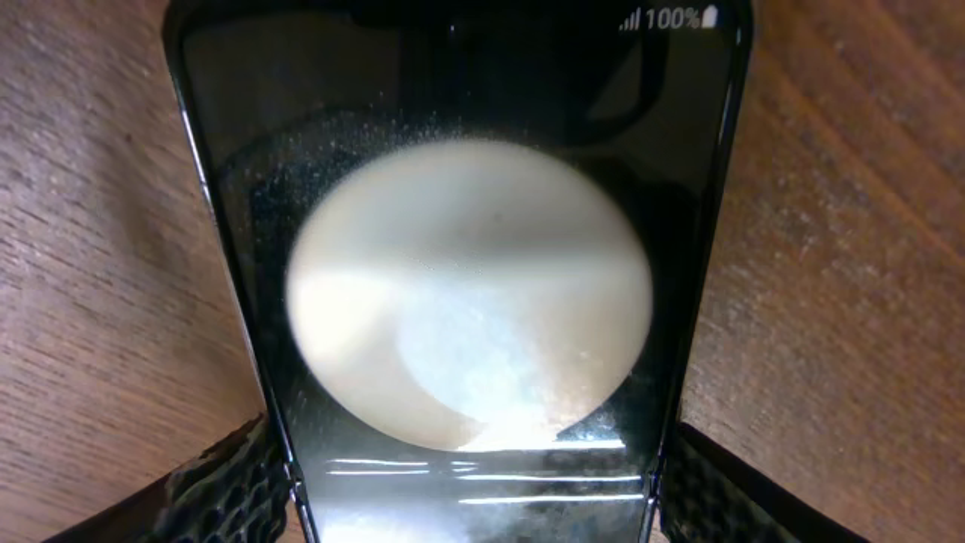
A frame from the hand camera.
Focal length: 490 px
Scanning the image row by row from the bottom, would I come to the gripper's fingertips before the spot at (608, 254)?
yes
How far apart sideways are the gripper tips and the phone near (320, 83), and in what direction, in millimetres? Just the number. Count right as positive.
-20
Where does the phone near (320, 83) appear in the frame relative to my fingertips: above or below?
above
